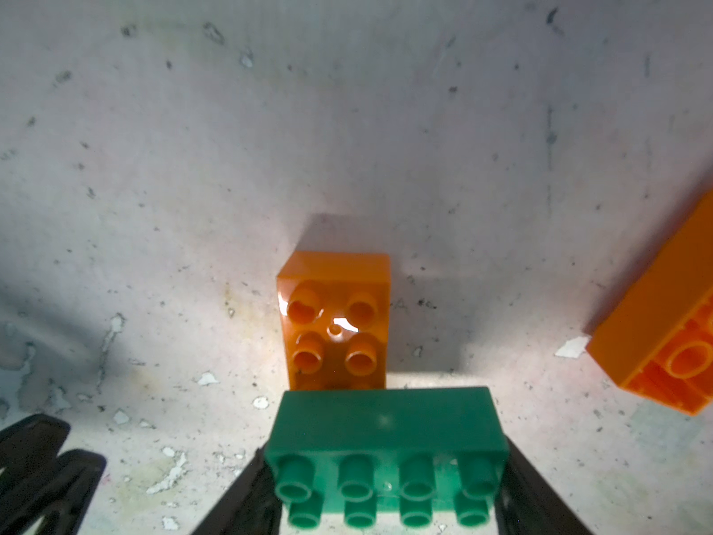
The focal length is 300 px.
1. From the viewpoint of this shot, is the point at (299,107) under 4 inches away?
Yes
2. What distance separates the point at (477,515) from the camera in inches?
3.0 inches
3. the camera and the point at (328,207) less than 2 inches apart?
No
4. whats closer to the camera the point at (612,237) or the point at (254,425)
The point at (612,237)
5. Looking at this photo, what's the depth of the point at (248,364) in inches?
4.9 inches
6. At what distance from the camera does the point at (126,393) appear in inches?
5.3 inches
